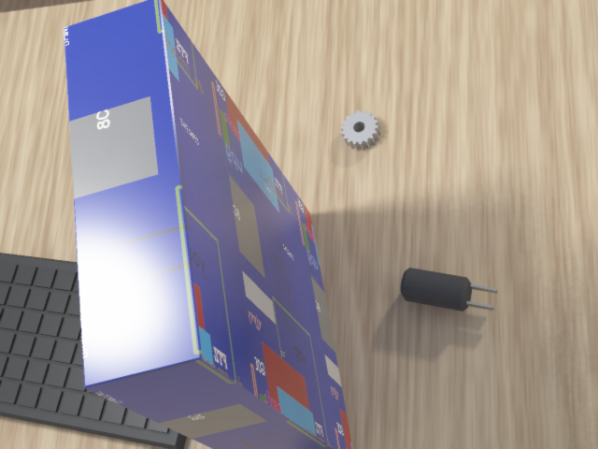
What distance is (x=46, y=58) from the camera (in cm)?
87.9

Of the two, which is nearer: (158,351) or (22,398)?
(158,351)

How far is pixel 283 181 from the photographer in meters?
0.668

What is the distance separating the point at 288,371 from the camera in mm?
538

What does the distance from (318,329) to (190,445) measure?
0.449 ft

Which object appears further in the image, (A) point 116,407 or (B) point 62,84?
(B) point 62,84

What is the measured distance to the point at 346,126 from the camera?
0.745 meters

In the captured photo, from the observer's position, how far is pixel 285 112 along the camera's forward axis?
0.781 m

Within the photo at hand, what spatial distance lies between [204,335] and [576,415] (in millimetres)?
320

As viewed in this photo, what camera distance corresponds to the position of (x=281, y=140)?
772 mm

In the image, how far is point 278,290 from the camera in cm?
56.8

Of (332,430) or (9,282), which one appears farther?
(9,282)

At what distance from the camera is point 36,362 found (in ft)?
2.419

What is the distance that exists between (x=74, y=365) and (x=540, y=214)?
1.216 ft

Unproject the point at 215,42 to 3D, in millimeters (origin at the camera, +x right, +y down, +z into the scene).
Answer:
(-74, -160, 830)

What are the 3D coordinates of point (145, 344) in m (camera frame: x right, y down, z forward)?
(-0.067, 0.052, 0.410)

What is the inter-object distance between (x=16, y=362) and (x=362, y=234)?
29.0cm

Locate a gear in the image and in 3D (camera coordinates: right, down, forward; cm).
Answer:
[363, 136], at (5.1, -6.9, 73.8)
